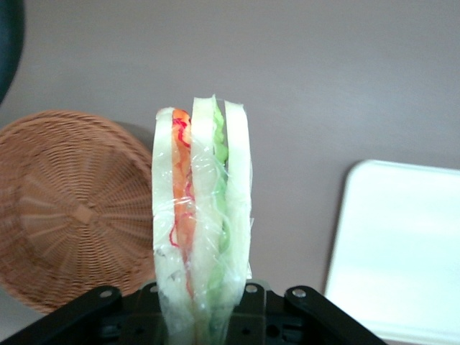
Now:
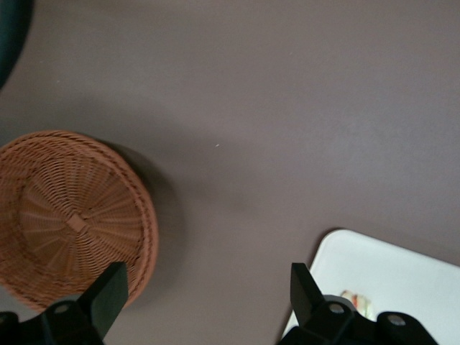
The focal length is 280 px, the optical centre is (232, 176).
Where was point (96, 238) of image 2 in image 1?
[108, 227]
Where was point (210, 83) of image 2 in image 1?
[198, 35]
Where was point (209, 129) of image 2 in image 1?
[206, 83]
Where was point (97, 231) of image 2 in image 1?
[107, 218]
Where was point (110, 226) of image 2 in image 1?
[120, 210]
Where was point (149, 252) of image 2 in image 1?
hidden
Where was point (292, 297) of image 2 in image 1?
on the gripper
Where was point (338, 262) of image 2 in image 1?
[369, 197]
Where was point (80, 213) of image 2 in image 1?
[85, 202]
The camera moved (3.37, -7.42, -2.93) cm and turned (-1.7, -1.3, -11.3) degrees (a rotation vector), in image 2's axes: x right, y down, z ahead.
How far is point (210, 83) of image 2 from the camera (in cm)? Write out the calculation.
Match in image 1: (198, 35)
Lens distortion: small
With the camera's turn undone = (198, 35) rotated by (1.7, 1.3, 11.3) degrees = (233, 21)
Shift in y = 21 − 83 = -62 px
Pixels from centre = 21 − 176 = -155 px
Depth = (focal length × move down − pixels from centre × move ahead) / shift = (280 × (-7.42) − (-155) × (-2.93)) / (-62) = (-2077.6 − 454.15) / (-62) = -2531.75 / (-62) = 40.8 cm
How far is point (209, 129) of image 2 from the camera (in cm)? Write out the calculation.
Match in image 1: (206, 83)
Lens distortion: small
With the camera's turn undone = (206, 83) rotated by (1.7, 1.3, 11.3) degrees = (232, 71)
Shift in y = 71 − 129 = -58 px
Pixels from centre = 71 − 176 = -105 px
Depth = (focal length × move down − pixels from centre × move ahead) / shift = (280 × (-7.42) − (-105) × (-2.93)) / (-58) = (-2077.6 − 307.65) / (-58) = -2385.25 / (-58) = 41.1 cm
